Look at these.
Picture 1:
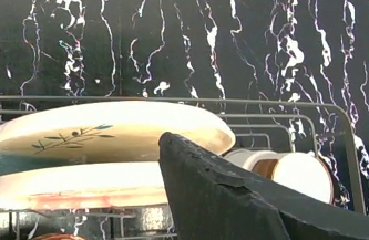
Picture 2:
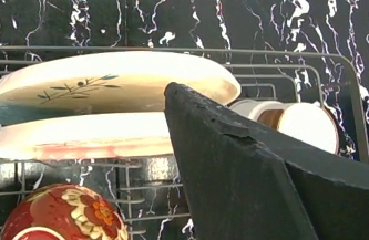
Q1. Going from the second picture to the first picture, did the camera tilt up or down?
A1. Up.

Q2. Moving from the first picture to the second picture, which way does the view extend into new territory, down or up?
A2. Down.

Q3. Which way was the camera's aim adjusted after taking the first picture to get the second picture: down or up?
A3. Down.

